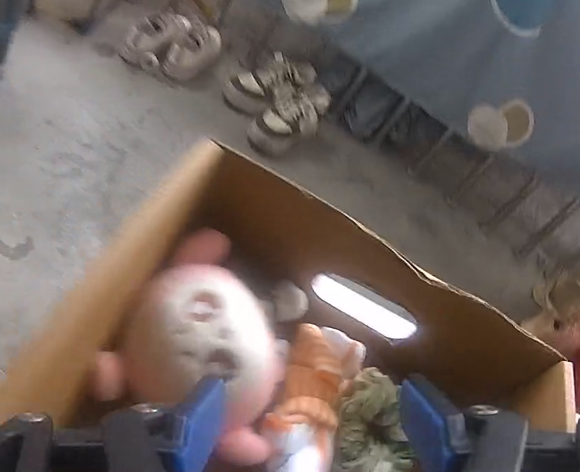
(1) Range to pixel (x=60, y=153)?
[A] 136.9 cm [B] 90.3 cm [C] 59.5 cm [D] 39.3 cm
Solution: B
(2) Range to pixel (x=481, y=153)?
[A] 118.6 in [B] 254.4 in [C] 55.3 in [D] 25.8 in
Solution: C
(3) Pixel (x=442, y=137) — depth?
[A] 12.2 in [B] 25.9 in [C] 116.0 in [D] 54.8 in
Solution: D
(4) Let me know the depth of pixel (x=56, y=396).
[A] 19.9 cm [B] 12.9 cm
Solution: A
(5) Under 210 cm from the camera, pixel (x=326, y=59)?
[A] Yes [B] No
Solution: A
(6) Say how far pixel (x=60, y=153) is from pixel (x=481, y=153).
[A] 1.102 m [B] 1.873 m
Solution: A
